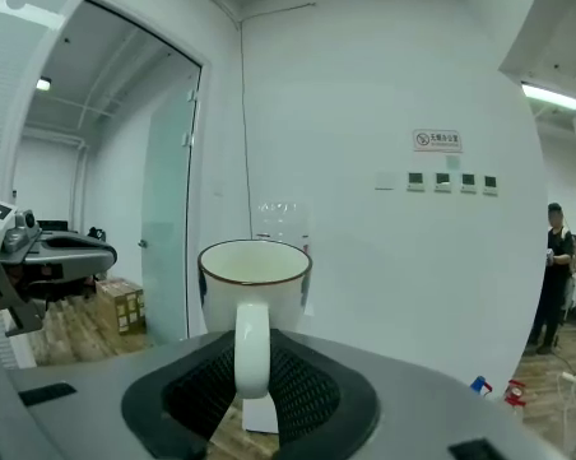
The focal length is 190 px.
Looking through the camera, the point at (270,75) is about 114.6 cm away.
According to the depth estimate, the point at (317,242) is 104.8 cm from the camera.
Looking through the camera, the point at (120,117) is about 204.4 cm away.
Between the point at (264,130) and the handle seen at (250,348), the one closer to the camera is the handle seen at (250,348).
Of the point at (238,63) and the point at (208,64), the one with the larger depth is the point at (238,63).
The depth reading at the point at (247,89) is 121.1 cm.
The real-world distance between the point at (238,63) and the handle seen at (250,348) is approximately 184.6 cm.
